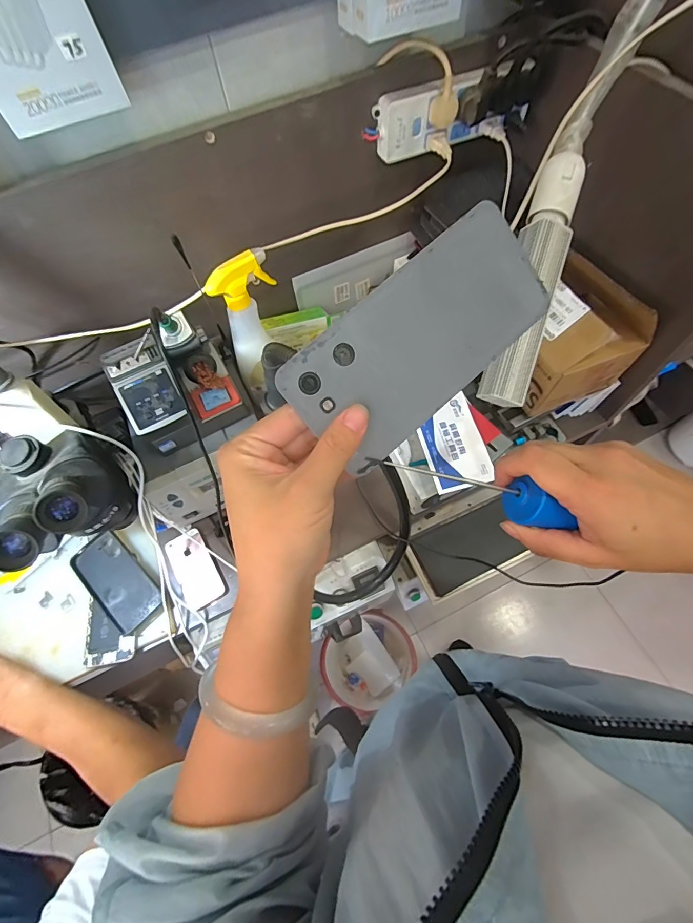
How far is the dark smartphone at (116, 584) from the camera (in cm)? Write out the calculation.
Edge pixels: (88, 543), (149, 623)
True size parallel to the image plane ≈ 15.8 cm
Size in pixels = sqrt((149 - 88)^2 + (623 - 543)^2) = 101 px
Focal length ≈ 400 px
Distance = focal length * true size / size in pixels = 400 * 15.8 / 101 = 62.6 cm
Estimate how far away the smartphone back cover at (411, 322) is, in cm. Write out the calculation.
Edge pixels: (310, 430), (521, 249)
True size parallel to the image plane ≈ 15.5 cm
Size in pixels = sqrt((521 - 310)^2 + (430 - 249)^2) = 278 px
Distance = focal length * true size / size in pixels = 400 * 15.5 / 278 = 22.3 cm
